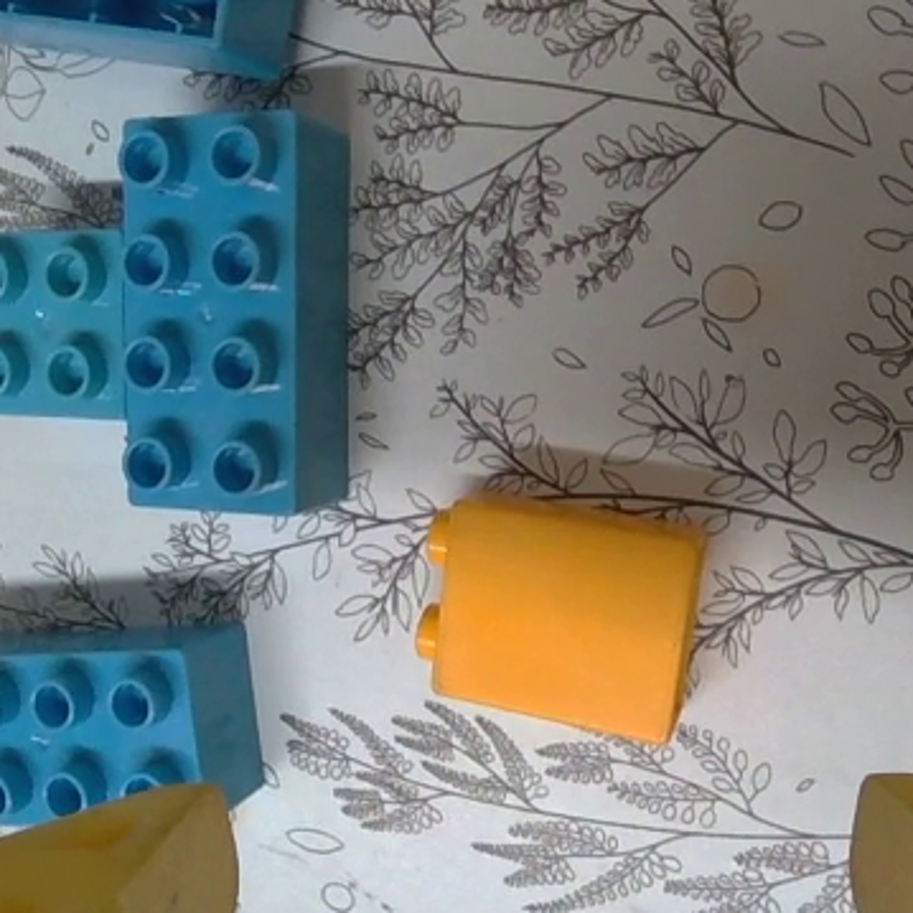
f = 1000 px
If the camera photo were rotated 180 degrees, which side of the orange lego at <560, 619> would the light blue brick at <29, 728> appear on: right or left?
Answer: Right
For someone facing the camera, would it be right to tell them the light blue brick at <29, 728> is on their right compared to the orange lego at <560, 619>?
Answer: Yes
